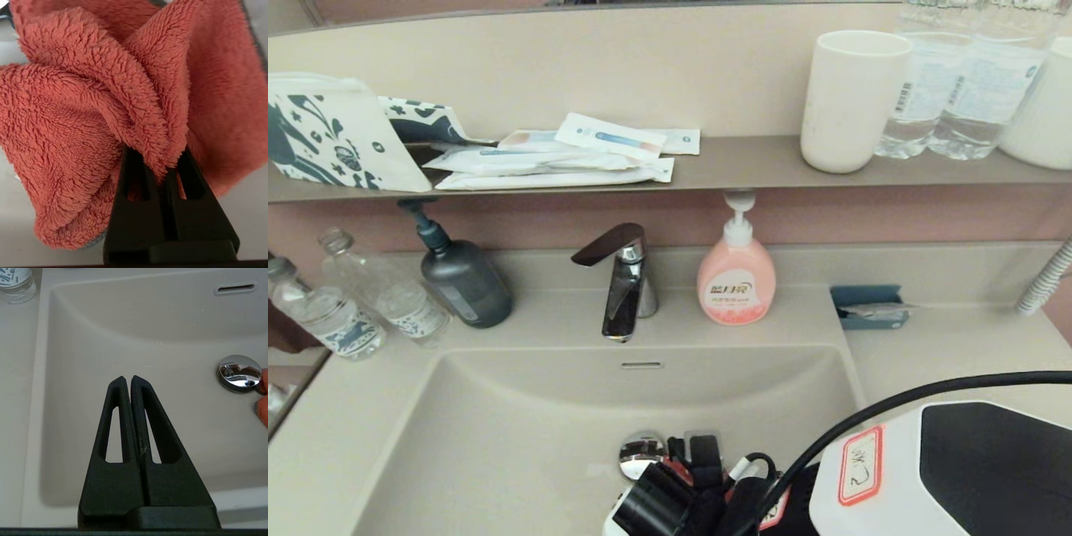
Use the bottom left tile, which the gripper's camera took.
Could you tell me whether the plug at [240, 373] would fit into a gap 3.7 inches wide? Yes or no?
Yes
How far off is the plug at [240, 373] from whoever took this picture?
16.2 inches
